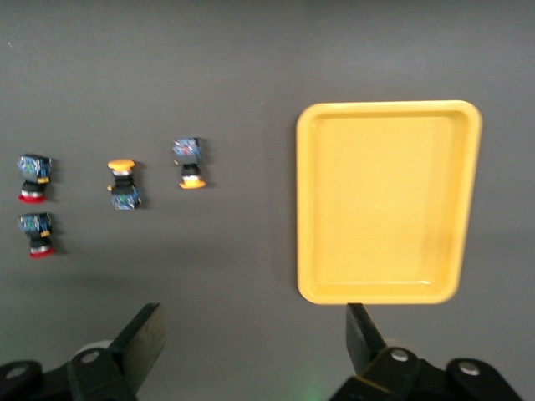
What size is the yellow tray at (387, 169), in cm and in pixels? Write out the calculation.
Physical size ≈ 26.6 cm
Edge pixels: (298, 202), (470, 202)
Size in the image = 470 − 298 = 172 px
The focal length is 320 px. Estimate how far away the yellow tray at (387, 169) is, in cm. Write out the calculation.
Depth = focal length × physical size / size in the image = 320 × 26.6 / 172 = 49.5 cm
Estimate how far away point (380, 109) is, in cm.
46.6
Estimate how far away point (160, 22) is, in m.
0.475
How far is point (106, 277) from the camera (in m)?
0.598
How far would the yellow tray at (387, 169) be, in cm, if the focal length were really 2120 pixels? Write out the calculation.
Depth = focal length × physical size / size in the image = 2120 × 26.6 / 172 = 327.9 cm
